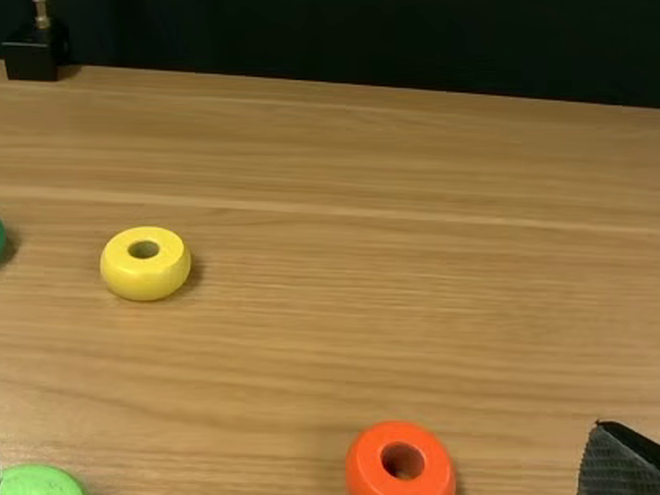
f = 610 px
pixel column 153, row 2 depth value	65 centimetres
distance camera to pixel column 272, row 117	52 centimetres
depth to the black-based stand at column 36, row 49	52 centimetres
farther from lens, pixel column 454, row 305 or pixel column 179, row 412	Pixel column 454, row 305
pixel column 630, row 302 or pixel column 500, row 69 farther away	Pixel column 500, row 69
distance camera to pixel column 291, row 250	38 centimetres
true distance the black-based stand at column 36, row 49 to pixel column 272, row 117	22 centimetres
